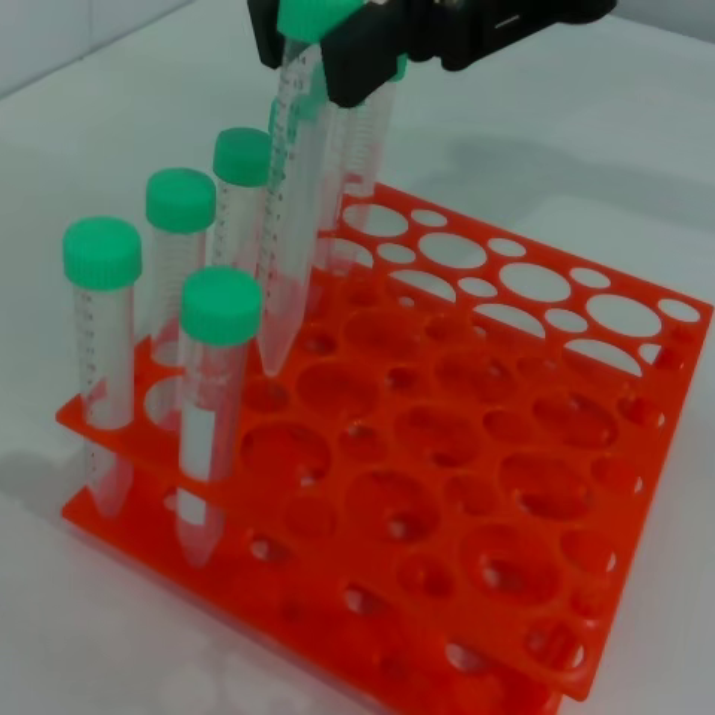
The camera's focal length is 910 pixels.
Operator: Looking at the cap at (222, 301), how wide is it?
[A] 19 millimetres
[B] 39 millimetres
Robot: [A] 19 millimetres
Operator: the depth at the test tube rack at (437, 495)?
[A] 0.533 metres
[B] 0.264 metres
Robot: [B] 0.264 metres
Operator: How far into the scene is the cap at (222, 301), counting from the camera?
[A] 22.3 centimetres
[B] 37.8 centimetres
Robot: [A] 22.3 centimetres
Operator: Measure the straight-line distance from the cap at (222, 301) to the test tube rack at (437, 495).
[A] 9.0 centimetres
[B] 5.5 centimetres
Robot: [A] 9.0 centimetres
